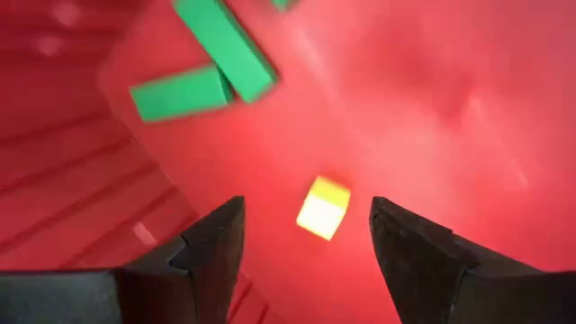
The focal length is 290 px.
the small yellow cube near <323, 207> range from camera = 0.221 m
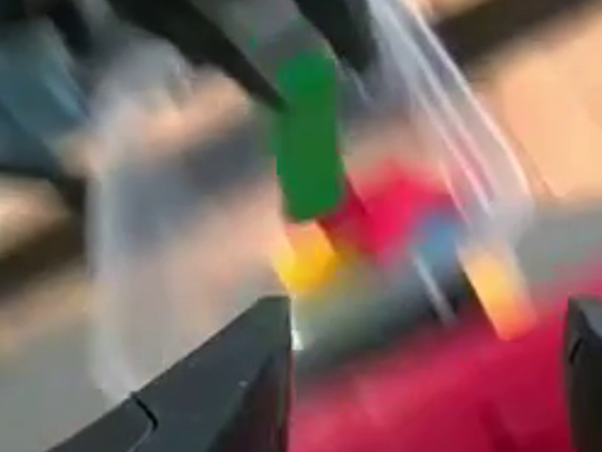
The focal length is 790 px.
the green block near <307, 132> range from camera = 0.322 m
